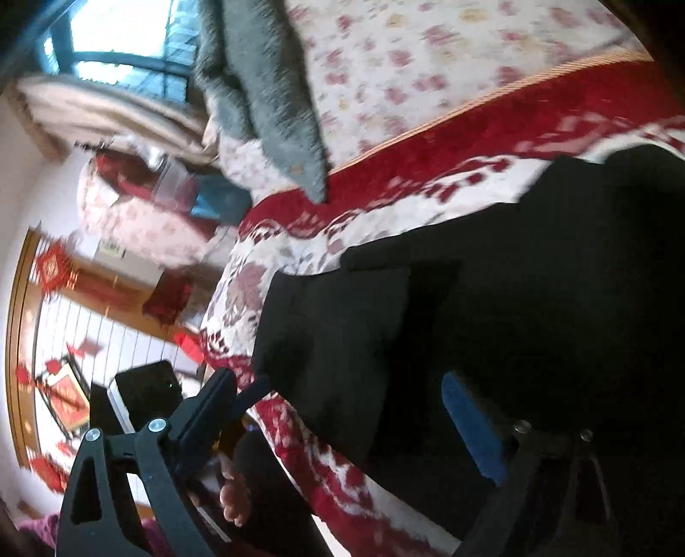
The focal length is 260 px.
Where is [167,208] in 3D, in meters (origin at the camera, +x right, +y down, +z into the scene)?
(-0.696, -0.352, 0.864)

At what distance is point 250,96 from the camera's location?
1.241ft

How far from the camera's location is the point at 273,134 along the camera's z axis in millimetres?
439

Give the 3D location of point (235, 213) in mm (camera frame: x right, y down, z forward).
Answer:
(-462, -363, 1077)

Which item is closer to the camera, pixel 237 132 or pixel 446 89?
pixel 446 89

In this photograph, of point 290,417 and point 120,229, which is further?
point 120,229

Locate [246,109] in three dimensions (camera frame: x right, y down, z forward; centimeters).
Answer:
(-18.3, -37.0, 40.7)

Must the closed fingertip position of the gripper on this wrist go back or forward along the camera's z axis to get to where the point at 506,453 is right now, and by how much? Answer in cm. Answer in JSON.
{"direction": "back", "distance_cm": 7.4}

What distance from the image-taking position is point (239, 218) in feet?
3.720

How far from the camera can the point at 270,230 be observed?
24.91 inches

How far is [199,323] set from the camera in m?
1.476

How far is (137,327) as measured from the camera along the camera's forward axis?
1567 millimetres

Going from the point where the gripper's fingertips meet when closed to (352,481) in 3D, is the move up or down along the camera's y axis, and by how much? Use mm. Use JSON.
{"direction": "down", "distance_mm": 119}

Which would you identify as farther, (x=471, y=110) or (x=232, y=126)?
(x=232, y=126)

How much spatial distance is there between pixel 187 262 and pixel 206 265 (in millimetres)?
143

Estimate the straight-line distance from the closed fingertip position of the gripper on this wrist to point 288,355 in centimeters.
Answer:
15.2

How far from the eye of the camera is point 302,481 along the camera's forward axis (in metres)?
0.246

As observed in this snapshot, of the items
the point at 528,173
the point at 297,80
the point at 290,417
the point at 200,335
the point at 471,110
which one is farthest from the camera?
the point at 200,335

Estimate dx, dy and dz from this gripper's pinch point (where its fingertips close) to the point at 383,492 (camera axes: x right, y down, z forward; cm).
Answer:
(3.2, 10.8, 2.2)

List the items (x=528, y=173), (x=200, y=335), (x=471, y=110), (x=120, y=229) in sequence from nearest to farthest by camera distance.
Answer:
(x=528, y=173) < (x=471, y=110) < (x=200, y=335) < (x=120, y=229)

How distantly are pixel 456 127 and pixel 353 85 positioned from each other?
0.172m

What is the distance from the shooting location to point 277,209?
642 mm

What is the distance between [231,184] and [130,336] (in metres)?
1.492

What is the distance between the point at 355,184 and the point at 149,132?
948mm

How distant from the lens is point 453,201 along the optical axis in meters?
0.225

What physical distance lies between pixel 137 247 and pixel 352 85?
1.757 meters

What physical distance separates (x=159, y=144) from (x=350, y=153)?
0.890 meters
